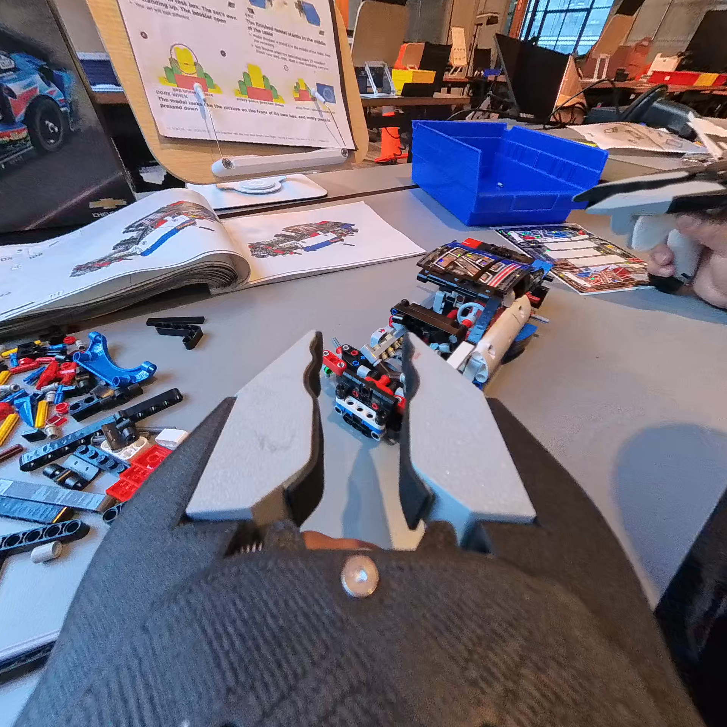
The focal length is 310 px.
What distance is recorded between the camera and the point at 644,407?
236 millimetres

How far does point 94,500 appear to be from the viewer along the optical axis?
0.529 ft

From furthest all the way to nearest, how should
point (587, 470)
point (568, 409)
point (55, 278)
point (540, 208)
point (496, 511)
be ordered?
point (540, 208) > point (55, 278) > point (568, 409) > point (587, 470) > point (496, 511)

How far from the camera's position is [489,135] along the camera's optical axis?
0.645 metres

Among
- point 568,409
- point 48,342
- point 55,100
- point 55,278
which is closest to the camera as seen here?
point 568,409

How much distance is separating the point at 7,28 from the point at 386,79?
1.987m

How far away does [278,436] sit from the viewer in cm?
8.0

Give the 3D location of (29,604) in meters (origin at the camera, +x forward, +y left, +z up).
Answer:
(0.136, 0.149, -0.107)

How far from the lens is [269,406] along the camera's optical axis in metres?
0.090

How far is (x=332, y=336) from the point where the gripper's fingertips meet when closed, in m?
0.130

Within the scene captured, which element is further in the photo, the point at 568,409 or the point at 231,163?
the point at 231,163

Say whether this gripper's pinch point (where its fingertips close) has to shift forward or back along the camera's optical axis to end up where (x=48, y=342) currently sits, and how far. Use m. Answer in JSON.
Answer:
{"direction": "forward", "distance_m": 0.101}

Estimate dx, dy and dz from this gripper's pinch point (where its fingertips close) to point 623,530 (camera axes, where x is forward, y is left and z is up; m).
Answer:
(0.019, -0.146, -0.108)

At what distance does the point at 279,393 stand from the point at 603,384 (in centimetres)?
27.5

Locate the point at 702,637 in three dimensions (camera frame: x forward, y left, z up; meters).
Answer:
(0.139, -0.155, -0.125)

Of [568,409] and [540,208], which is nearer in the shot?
[568,409]

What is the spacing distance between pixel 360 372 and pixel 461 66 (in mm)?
6629

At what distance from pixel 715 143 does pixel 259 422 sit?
883 millimetres

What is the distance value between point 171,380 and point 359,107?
546mm

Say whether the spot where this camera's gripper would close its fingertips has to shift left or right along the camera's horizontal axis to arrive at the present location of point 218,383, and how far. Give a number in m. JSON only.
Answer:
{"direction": "left", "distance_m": 0.110}

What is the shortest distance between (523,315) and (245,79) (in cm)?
47.8

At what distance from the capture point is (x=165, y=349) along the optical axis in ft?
0.838

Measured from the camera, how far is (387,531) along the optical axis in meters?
0.165

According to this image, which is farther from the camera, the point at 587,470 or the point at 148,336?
the point at 148,336

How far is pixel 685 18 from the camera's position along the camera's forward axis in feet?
14.607

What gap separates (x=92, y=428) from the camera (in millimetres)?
190

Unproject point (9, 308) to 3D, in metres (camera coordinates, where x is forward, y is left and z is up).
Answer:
(0.250, 0.290, 0.045)
